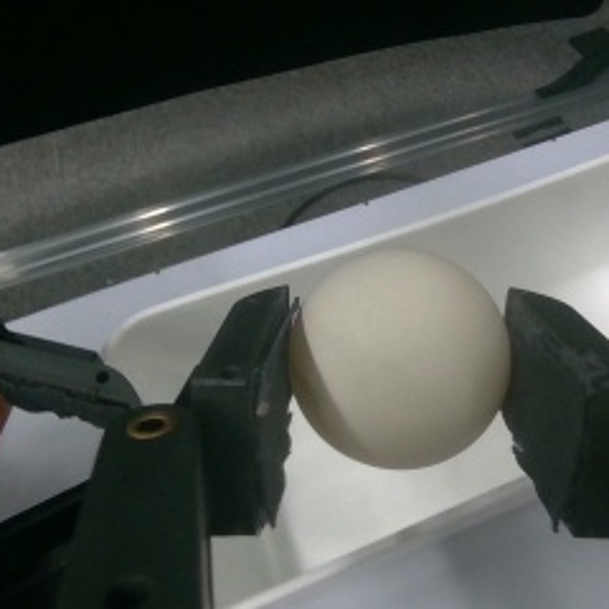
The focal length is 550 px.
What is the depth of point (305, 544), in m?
0.233
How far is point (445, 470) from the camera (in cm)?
24.5
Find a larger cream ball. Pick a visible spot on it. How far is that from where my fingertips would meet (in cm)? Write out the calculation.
Where the fingertips would meet: at (385, 336), depth ≈ 11.2 cm
Larger cream ball: at (399, 343), depth ≈ 9.2 cm
Ahead = object depth - fingertip depth = 9.2 - 11.2 = -2.0 cm
Right of the fingertips ≈ 0.1 cm
Down from the fingertips ≈ 0.0 cm
Distance = √(ahead² + right² + down²) = √((-2.0)² + 0.1² + 0.0²) = 2.0 cm
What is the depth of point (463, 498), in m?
0.237
